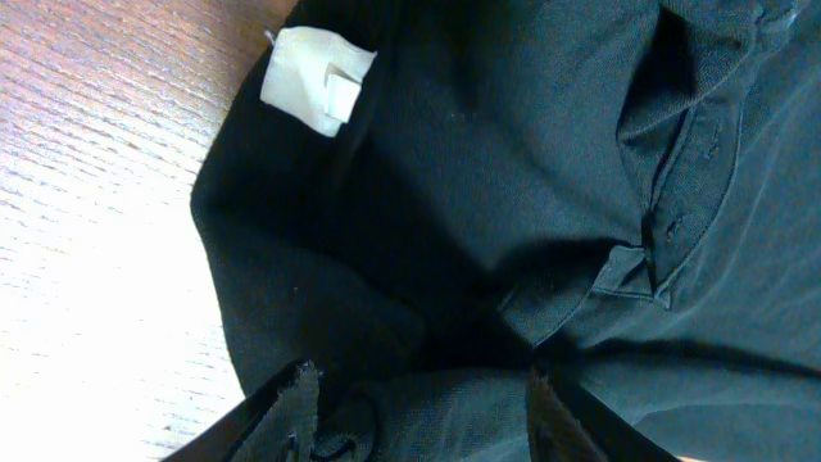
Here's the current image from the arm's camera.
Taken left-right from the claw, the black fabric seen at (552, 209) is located 0.060 m to the right.
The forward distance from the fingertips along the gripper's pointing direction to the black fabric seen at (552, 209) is 0.093 m.
